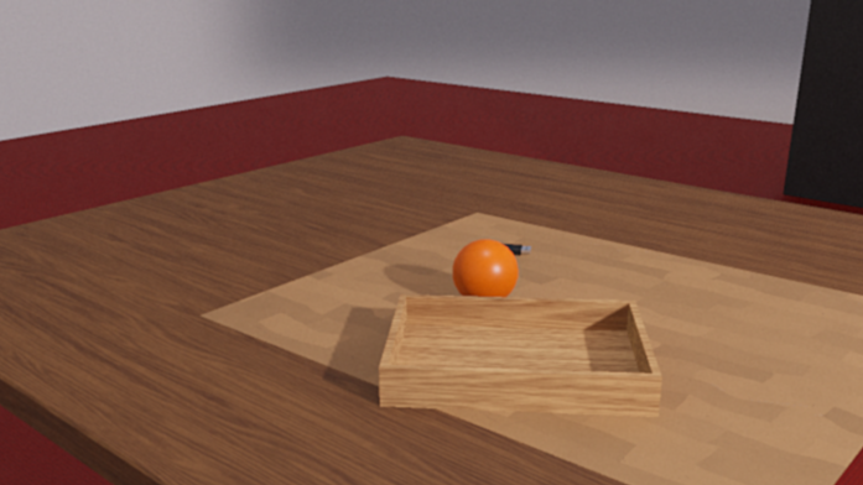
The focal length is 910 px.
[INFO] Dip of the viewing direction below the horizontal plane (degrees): 18 deg
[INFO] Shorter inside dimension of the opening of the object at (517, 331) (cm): 12.4 centimetres
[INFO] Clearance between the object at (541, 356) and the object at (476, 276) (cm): 3.2 centimetres
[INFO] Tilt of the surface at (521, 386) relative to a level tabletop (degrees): 90 deg
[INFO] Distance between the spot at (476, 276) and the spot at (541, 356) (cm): 10.9 centimetres
